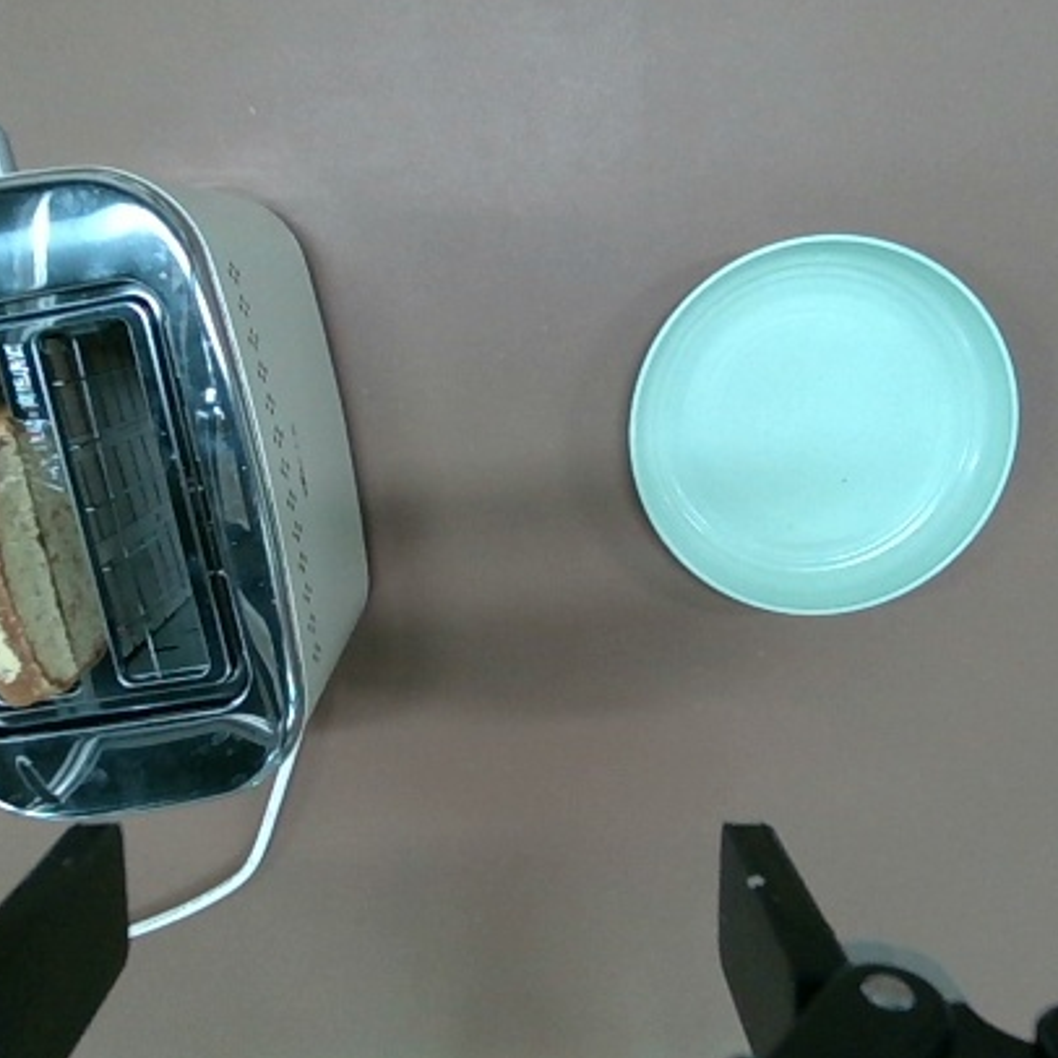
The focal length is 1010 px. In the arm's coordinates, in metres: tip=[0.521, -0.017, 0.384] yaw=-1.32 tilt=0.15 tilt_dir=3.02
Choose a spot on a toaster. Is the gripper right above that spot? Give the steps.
Toaster: at (136, 319)
Going straight down, the gripper lands at: (510, 415)
Offset right in the picture ≈ -0.126 m
Offset up in the picture ≈ 0.069 m
Picture right, in the arm's axes = (cos(yaw), sin(yaw)) = (cos(-1.32), sin(-1.32)) = (0.248, -0.969)
Picture up, in the arm's axes = (-sin(yaw), cos(yaw)) = (0.969, 0.248)
Move = offset right × picture right + offset up × picture up = -0.126 × (0.248, -0.969) + 0.069 × (0.969, 0.248) = (0.036, 0.139) m
New position = tip + move = (0.521, -0.017) + (0.036, 0.139) = (0.557, 0.122) m
Length of the move = √(0.036² + 0.139²) = 0.144 m
Lined up (within 0.02 m)? 0.144 ≥ 0.02, so no
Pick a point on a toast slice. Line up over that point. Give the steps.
Toast slice: at (3, 517)
Going straight down, the gripper lands at: (510, 415)
Offset right in the picture ≈ -0.167 m
Offset up in the picture ≈ 0.005 m (measured in the arm's xy plane; from this camera angle, the point appears below the landing spot)
Picture right, in the arm's axes = (cos(yaw), sin(yaw)) = (cos(-1.32), sin(-1.32)) = (0.248, -0.969)
Picture up, in the arm's axes = (-sin(yaw), cos(yaw)) = (0.969, 0.248)
Move = offset right × picture right + offset up × picture up = -0.167 × (0.248, -0.969) + 0.005 × (0.969, 0.248) = (-0.037, 0.163) m
New position = tip + move = (0.521, -0.017) + (-0.037, 0.163) = (0.484, 0.146) m
Length of the move = √((-0.037)² + 0.163²) = 0.167 m
Lined up to begin with (within 0.02 m)? 0.167 ≥ 0.02, so no
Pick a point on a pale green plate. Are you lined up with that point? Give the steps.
Pale green plate: at (827, 410)
Going straight down, the gripper lands at: (510, 415)
Offset right in the picture ≈ 0.168 m
Offset up in the picture ≈ 0.002 m
Picture right, in the arm's axes = (cos(yaw), sin(yaw)) = (cos(-1.32), sin(-1.32)) = (0.248, -0.969)
Picture up, in the arm's axes = (-sin(yaw), cos(yaw)) = (0.969, 0.248)
Move = offset right × picture right + offset up × picture up = 0.168 × (0.248, -0.969) + 0.002 × (0.969, 0.248) = (0.044, -0.162) m
New position = tip + move = (0.521, -0.017) + (0.044, -0.162) = (0.565, -0.179) m
Length of the move = √(0.044² + (-0.162)²) = 0.168 m
Lined up (within 0.02 m)? 0.168 ≥ 0.02, so no
